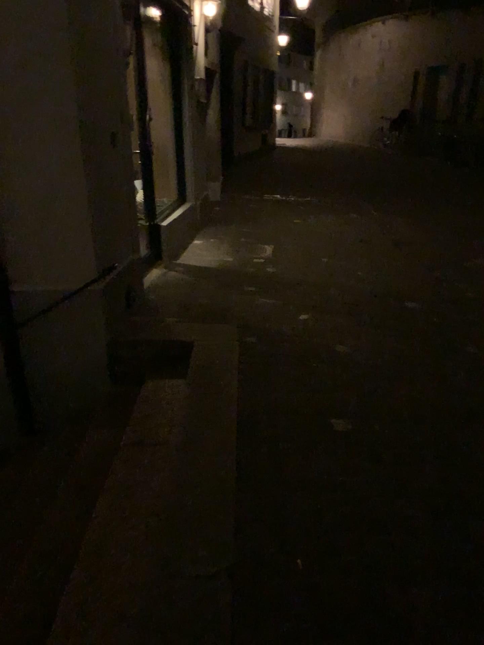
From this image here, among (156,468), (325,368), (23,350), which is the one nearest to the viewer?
(156,468)

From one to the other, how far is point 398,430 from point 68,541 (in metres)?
1.56

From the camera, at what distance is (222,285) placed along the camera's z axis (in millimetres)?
4672

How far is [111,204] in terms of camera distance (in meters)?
3.62

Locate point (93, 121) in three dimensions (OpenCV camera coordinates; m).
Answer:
(-0.90, -1.19, 3.25)

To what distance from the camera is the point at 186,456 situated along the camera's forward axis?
2.32m

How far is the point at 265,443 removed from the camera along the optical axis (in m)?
2.40

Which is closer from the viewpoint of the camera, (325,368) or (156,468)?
(156,468)

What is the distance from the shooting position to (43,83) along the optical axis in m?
2.97

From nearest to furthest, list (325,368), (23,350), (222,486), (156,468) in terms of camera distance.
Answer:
(222,486)
(156,468)
(325,368)
(23,350)

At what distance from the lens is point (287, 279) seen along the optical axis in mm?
4844

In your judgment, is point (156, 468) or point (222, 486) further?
point (156, 468)

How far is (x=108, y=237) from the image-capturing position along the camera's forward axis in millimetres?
3602

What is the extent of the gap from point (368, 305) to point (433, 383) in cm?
128

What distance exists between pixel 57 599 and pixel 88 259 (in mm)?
2015

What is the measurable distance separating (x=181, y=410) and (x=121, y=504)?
0.69 meters

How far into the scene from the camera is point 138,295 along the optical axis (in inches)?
168

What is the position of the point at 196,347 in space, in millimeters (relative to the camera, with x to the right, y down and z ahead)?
(-284, 207, 3418)

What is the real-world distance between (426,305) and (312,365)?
60.8 inches

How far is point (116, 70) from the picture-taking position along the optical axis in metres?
3.61

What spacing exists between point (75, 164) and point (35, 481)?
1.86 meters

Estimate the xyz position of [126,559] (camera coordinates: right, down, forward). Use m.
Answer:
(-0.43, 0.91, 1.98)

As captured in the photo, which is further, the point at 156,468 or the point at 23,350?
the point at 23,350
